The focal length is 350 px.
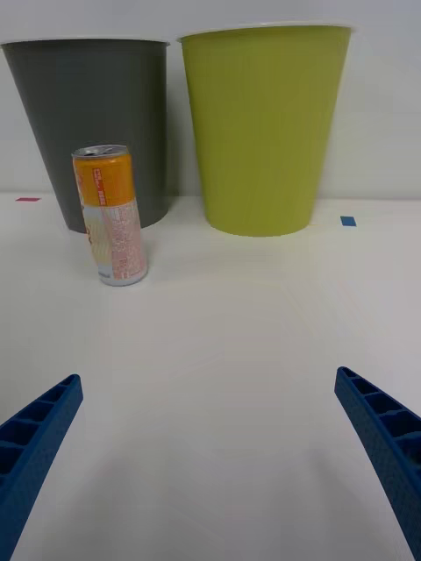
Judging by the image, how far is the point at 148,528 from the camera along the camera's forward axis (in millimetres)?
169

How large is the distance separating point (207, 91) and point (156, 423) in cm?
35.2

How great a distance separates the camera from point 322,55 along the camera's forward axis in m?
0.35

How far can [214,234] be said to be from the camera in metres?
0.48

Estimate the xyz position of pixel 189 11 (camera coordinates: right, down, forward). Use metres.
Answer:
(-0.028, -0.384, 0.485)

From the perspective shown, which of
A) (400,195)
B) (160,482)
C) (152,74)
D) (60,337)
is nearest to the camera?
(160,482)

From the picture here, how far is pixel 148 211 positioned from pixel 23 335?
0.26m

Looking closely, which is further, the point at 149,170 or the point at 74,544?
the point at 149,170

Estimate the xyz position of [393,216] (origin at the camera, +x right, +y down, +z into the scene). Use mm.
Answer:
(275, -97, 509)

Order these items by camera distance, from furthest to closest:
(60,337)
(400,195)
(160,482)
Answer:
1. (400,195)
2. (60,337)
3. (160,482)

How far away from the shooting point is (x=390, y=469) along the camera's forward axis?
0.328ft

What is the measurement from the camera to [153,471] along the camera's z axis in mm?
193

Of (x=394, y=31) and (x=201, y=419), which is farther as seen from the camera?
(x=394, y=31)

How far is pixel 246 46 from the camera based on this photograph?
0.34m

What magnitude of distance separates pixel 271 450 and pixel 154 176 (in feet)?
1.30

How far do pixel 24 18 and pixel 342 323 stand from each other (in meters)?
0.64

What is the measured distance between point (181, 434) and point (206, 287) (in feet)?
0.56

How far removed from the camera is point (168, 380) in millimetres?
251

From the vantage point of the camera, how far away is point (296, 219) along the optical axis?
0.46 m

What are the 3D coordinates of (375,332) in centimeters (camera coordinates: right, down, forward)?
(14.0, 4.3, 28.8)

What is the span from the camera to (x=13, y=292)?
362 millimetres

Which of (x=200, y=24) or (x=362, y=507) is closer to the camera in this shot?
(x=362, y=507)

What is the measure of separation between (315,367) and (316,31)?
0.32 metres
